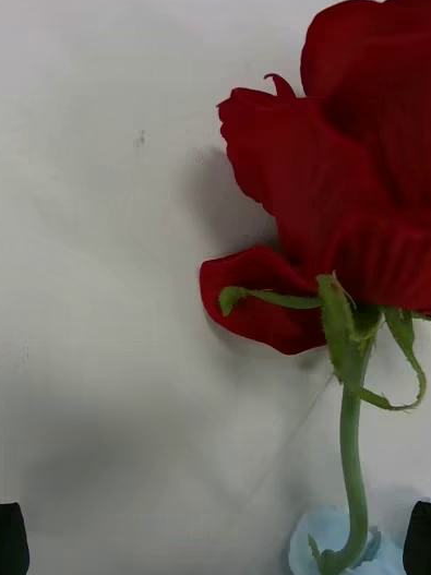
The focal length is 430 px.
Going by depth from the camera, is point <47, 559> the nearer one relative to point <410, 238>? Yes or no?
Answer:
no
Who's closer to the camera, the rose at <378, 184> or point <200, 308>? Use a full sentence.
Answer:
Between the rose at <378, 184> and point <200, 308>, the one more in the foreground is the rose at <378, 184>.
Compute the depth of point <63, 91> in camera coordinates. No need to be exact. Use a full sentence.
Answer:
Along the camera's viewing axis, point <63, 91> is 4 inches out.
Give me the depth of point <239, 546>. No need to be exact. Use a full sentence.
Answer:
From the lens, point <239, 546> is about 5 inches away.
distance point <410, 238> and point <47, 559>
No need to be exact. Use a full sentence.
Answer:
The distance of point <410, 238> from point <47, 559> is about 5 inches.
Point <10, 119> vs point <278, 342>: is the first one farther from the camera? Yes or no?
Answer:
no
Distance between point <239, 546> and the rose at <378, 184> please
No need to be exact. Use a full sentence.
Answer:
Measured in 3D, the distance from point <239, 546> to the rose at <378, 184> is 5 inches.
